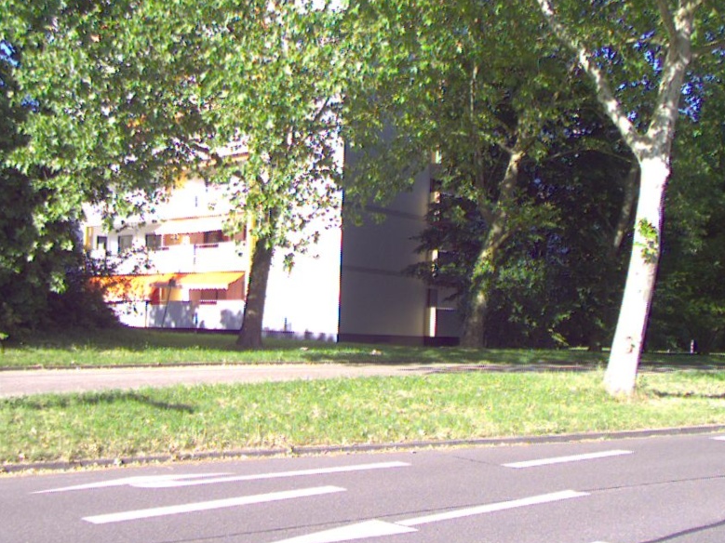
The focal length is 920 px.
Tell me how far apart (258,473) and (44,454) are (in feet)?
7.86

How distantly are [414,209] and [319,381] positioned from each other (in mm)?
30325

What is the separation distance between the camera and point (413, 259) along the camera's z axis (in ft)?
150

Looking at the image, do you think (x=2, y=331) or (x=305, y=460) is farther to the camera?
(x=2, y=331)

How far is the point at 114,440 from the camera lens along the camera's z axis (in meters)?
10.5

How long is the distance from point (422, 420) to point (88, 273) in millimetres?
12065

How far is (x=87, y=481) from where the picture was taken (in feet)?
29.0

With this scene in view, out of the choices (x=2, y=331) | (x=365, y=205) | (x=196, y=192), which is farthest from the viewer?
(x=196, y=192)

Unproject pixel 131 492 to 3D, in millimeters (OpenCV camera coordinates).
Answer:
(-2162, 1997, 8378)

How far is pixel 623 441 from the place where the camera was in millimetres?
14313

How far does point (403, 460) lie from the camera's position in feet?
37.2

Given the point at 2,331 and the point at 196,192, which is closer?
the point at 2,331

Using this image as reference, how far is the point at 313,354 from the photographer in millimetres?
22716

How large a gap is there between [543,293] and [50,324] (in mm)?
20542

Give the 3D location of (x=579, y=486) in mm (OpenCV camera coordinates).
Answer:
(2214, 2168, 9894)

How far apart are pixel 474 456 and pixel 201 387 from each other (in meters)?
4.71

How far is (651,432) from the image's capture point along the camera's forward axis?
15.8 metres

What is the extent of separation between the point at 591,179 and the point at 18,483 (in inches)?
1565

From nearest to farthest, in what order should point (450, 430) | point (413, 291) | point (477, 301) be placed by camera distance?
point (450, 430), point (477, 301), point (413, 291)

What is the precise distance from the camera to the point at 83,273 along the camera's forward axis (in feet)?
74.5

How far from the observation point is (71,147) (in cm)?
1752

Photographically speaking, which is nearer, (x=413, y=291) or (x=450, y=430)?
(x=450, y=430)

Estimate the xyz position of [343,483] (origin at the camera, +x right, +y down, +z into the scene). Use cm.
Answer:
(-20, 209, 936)
